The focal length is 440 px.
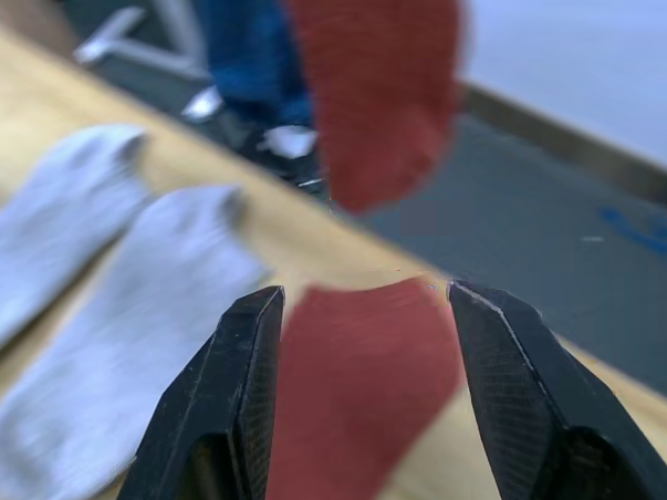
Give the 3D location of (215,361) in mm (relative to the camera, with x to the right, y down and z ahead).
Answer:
(-19, 18, 70)

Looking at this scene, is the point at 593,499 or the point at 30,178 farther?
the point at 30,178

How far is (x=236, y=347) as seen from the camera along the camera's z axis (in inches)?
2.82

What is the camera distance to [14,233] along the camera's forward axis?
0.258 meters

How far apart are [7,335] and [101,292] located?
0.050 metres

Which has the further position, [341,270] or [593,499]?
[341,270]

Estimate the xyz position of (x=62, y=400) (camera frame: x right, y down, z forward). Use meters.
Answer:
(-0.135, 0.075, 0.211)

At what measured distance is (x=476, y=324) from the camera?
3.46 inches

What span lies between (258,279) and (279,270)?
0.047ft

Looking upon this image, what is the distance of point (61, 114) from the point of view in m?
0.312

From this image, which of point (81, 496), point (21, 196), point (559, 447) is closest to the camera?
point (559, 447)

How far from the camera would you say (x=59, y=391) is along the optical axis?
0.213 metres

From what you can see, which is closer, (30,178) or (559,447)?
(559,447)

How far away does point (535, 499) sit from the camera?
65 mm

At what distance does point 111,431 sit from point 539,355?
0.692ft

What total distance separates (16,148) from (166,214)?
0.456 feet

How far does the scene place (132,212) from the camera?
263 millimetres

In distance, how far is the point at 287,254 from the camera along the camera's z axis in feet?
0.828

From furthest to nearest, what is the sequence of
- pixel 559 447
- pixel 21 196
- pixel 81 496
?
1. pixel 21 196
2. pixel 81 496
3. pixel 559 447

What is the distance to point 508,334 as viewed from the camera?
0.073m

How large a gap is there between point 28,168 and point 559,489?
346 mm

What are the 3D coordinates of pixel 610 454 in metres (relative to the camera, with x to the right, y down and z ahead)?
(0.036, 0.027, 0.056)

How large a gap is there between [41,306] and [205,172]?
123 mm
